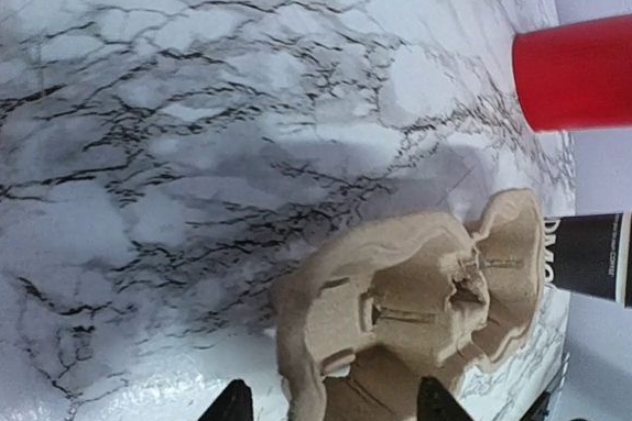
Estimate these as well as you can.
Input: If a marble started at the black cup @ (601, 255) and rolled straight toward the left edge of the photo, would it cross the photo's centre line? Answer in JSON.
Output: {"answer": "yes"}
Input: If you swept your gaze across the photo from one side edge to the other, which edge, left or right, should you start from to reach the red cup @ (599, 74) as early as possible? Answer in JSON.
Output: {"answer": "right"}
Input: To move the black cup @ (601, 255) toward the middle of the image, do I slide it right or left? Answer in JSON.
Output: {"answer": "left"}
Input: To drag the red cup @ (599, 74) toward the centre of the photo, which way should it be pulled, right or left? Answer in JSON.
Output: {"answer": "left"}
